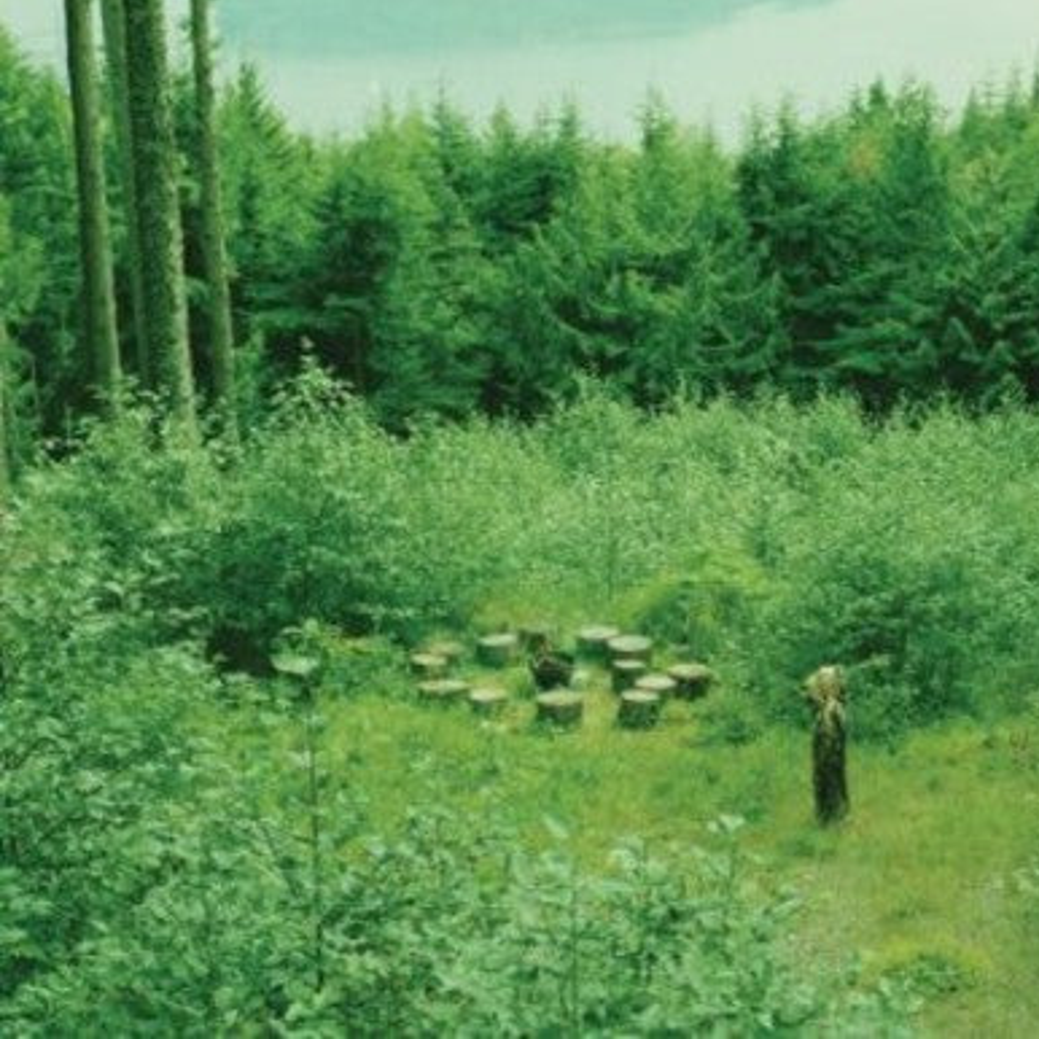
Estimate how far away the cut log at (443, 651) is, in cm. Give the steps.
Edges: (417, 649), (458, 662)
Actual span ≈ 35.6 cm
Apparent span = √((458 - 417)² + (662 - 649)²) = 43 px
Focal length ≈ 1790 px
Distance = focal length · actual span / apparent span = 1790 · 35.6 / 43 = 1482.0 cm
